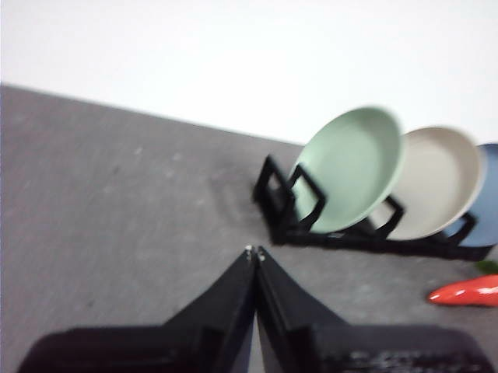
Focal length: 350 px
The side of the gripper that the black plate rack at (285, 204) is on is the right.
Horizontally, the orange-red carrot is offset from the gripper to the right.
Projected onto the approach axis, the distance from the fingertips to the orange-red carrot comes to 272 millimeters.
The distance separating the green plate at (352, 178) from the fingertips is 411 millimeters.
The axial distance from the jaws to the black plate rack is 306 millimeters.
